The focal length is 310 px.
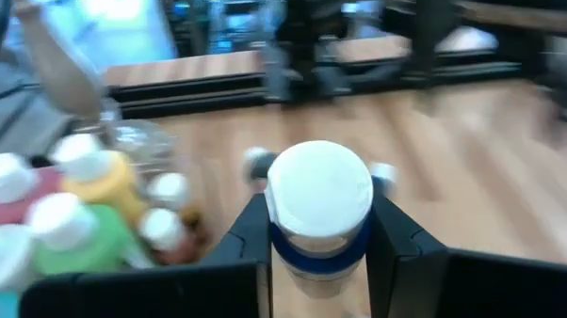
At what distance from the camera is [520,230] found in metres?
0.318

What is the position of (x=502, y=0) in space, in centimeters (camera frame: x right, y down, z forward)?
(13.6, -9.9, 18.8)

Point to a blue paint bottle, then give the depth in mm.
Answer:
[320, 208], 86 mm

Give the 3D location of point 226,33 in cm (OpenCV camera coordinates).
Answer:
(-42.3, -93.4, 225.8)

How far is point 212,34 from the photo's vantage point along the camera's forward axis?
2.089 m

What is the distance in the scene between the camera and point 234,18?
244.6 cm

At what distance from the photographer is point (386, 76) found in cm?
49.3

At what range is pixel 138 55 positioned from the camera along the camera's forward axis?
2313 millimetres

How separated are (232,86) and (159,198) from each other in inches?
12.21

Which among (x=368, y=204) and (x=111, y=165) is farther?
(x=111, y=165)

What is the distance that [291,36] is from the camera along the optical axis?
1.395 feet

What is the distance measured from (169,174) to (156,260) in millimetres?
72

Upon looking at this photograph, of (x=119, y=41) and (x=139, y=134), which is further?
(x=119, y=41)

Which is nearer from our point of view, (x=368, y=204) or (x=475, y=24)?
(x=368, y=204)

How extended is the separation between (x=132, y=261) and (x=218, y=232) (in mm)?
138

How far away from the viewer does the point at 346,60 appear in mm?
571

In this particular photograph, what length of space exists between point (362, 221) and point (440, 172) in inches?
13.46

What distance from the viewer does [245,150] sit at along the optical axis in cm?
43.3
